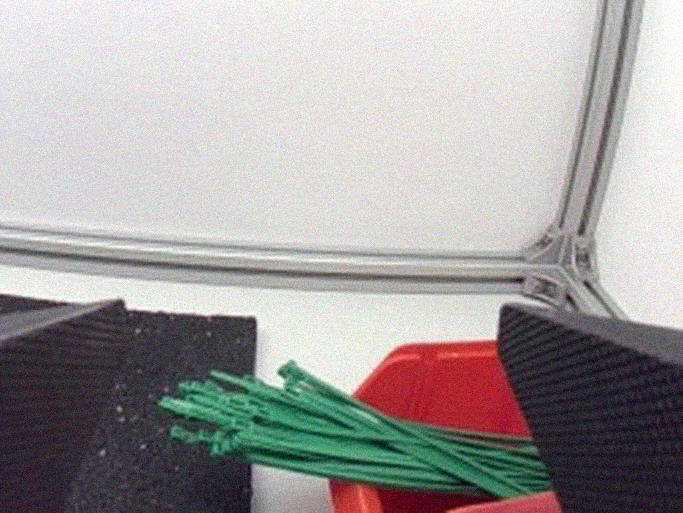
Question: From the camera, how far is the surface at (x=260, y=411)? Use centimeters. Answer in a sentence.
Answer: The image puts the surface at (x=260, y=411) at a depth of 37.0 cm.

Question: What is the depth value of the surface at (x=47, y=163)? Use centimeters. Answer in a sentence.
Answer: From the look of it, the surface at (x=47, y=163) is 64.2 cm from the camera.

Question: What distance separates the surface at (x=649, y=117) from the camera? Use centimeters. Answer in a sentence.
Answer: Looking through the camera, the surface at (x=649, y=117) is about 57.7 cm away.

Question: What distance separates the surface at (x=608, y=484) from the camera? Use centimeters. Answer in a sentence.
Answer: The estimated depth of the surface at (x=608, y=484) from the camera is 7.5 cm.

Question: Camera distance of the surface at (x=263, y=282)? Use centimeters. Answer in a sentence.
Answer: The image puts the surface at (x=263, y=282) at a depth of 68.5 cm.

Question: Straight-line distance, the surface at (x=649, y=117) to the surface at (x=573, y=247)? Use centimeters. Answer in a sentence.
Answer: The surface at (x=573, y=247) lies at a distance from the surface at (x=649, y=117) of about 18.2 cm.

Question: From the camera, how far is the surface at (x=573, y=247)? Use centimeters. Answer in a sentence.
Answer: Relative to the camera, the surface at (x=573, y=247) sits at a depth of 69.2 cm.

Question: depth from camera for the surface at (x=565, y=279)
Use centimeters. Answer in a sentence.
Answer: Measured from the camera, the surface at (x=565, y=279) is 68.8 cm away.

